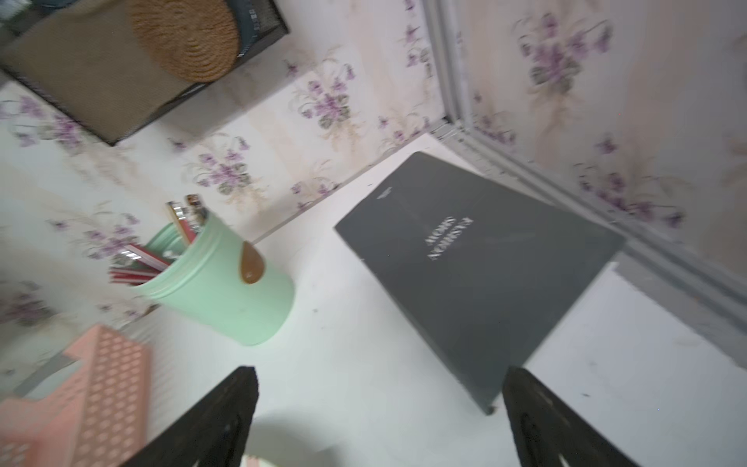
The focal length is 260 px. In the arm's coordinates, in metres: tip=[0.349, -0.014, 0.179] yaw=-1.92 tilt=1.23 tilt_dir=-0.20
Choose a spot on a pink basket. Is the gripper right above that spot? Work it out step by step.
Pink basket: pixel (84, 427)
Going straight down, the gripper lands at: (462, 439)
Error right in the image ≈ -0.396 m
Error up in the image ≈ 0.017 m
Image right, in the arm's axes = (cos(yaw), sin(yaw)) = (cos(-1.92), sin(-1.92)) = (-0.342, -0.940)
Image up, in the arm's axes = (-sin(yaw), cos(yaw)) = (0.940, -0.342)
Move = error right · image right + error up · image up = -0.396 · (-0.342, -0.940) + 0.017 · (0.940, -0.342) = (0.151, 0.366) m
New position = tip + move = (0.349, -0.014) + (0.151, 0.366) = (0.500, 0.352) m
Distance to move = √(0.151² + 0.366²) = 0.396 m
Lined up (within 0.02 m)? 0.396 ≥ 0.02, so no
